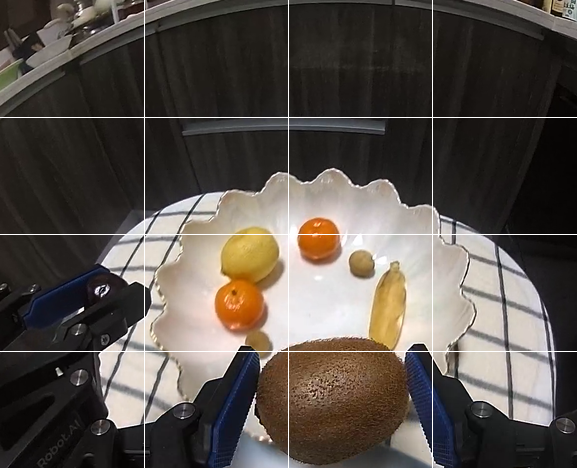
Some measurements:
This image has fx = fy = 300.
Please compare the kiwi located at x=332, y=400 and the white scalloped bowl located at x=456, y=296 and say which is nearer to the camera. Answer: That would be the kiwi.
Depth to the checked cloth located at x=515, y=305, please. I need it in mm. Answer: Looks like 263 mm.
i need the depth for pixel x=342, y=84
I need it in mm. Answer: It's roughly 670 mm from the lens.
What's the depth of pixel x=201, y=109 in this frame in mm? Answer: Estimated at 803 mm.
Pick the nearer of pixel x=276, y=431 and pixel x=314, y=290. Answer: It looks like pixel x=276, y=431 is nearer.
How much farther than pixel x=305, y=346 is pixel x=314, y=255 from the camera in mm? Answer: Estimated 214 mm.
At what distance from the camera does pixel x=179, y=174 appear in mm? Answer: 994 mm.
